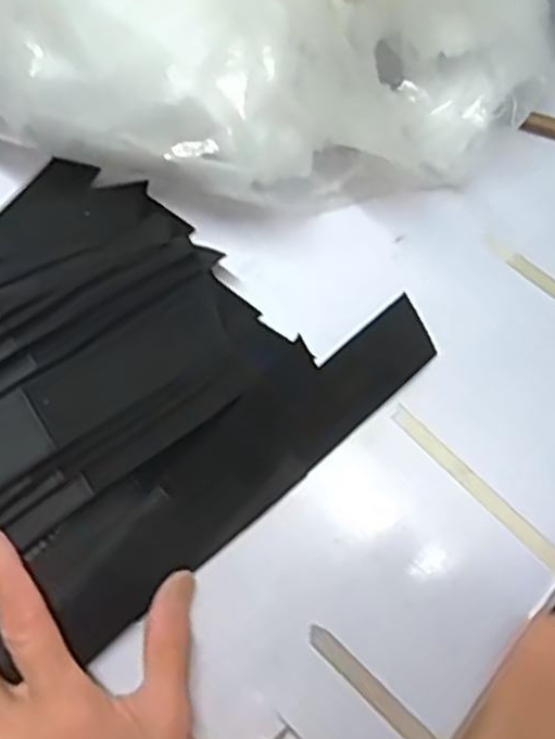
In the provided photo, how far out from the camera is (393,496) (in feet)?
1.367

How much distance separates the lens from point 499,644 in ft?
1.287

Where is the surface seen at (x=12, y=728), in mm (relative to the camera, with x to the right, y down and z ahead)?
(-103, 137, 355)

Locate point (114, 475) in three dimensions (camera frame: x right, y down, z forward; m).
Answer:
(-0.075, 0.046, 0.391)

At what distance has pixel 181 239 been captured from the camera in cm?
45.0

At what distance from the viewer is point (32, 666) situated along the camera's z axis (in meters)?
0.361

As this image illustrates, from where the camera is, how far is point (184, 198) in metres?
0.460

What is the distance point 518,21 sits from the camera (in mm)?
403

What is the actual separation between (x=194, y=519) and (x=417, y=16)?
30.0 centimetres

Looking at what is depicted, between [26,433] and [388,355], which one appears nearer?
[26,433]

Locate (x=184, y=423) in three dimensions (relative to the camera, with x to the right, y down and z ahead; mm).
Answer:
(-44, 23, 397)

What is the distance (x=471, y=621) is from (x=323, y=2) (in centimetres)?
31.7

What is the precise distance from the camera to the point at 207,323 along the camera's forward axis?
41.0cm

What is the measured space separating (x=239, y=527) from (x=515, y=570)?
14.0cm

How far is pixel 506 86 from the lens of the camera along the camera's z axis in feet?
1.406

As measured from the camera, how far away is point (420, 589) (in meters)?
0.405

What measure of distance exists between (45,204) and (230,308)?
135 mm

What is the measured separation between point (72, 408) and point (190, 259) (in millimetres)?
102

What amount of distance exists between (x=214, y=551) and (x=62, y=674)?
0.273ft
